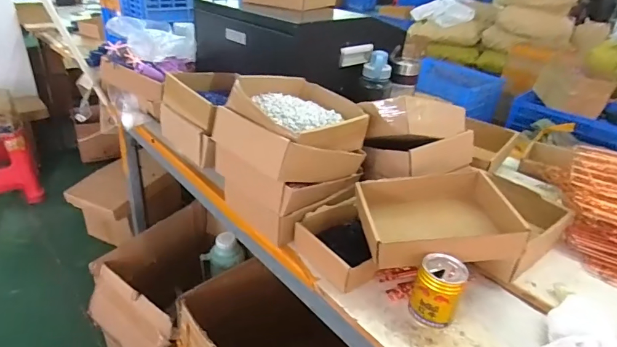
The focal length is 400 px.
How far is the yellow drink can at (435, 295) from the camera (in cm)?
57.1
